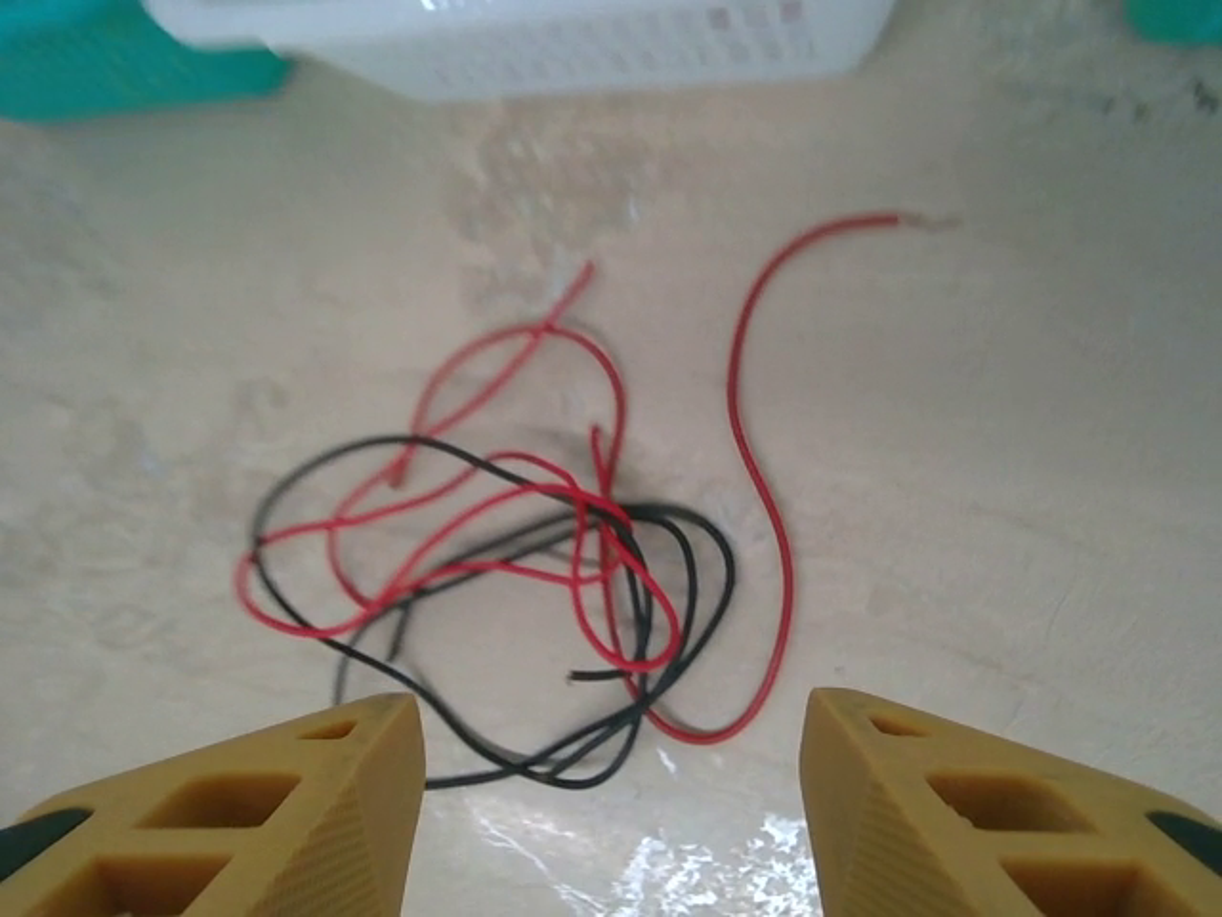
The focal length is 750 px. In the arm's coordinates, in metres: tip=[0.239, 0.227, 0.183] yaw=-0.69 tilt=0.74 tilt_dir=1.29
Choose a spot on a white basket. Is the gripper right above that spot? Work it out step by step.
White basket: pixel (736, 33)
Going straight down, the gripper lands at: (788, 649)
Error right in the picture ≈ 0.002 m
Error up in the picture ≈ 0.182 m
Picture right, in the arm's axes = (cos(yaw), sin(yaw)) = (cos(-0.69), sin(-0.69)) = (0.771, -0.637)
Picture up, in the arm's axes = (-sin(yaw), cos(yaw)) = (0.637, 0.771)
Move = error right × picture right + error up × picture up = 0.002 × (0.771, -0.637) + 0.182 × (0.637, 0.771) = (0.117, 0.139) m
New position = tip + move = (0.239, 0.227) + (0.117, 0.139) = (0.356, 0.366) m
Distance to move = √(0.117² + 0.139²) = 0.182 m
Lined up (within 0.02 m)? 0.182 ≥ 0.02, so no
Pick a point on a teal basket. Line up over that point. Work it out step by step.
Teal basket: pixel (79, 58)
Going straight down, the gripper lands at: (788, 649)
Error right in the picture ≈ -0.274 m
Error up in the picture ≈ 0.242 m
Picture right, in the arm's axes = (cos(yaw), sin(yaw)) = (cos(-0.69), sin(-0.69)) = (0.771, -0.637)
Picture up, in the arm's axes = (-sin(yaw), cos(yaw)) = (0.637, 0.771)
Move = error right × picture right + error up × picture up = -0.274 × (0.771, -0.637) + 0.242 × (0.637, 0.771) = (-0.057, 0.361) m
New position = tip + move = (0.239, 0.227) + (-0.057, 0.361) = (0.182, 0.588) m
Distance to move = √((-0.057)² + 0.361²) = 0.365 m
Lined up before the move (within 0.02 m)? 0.365 ≥ 0.02, so no
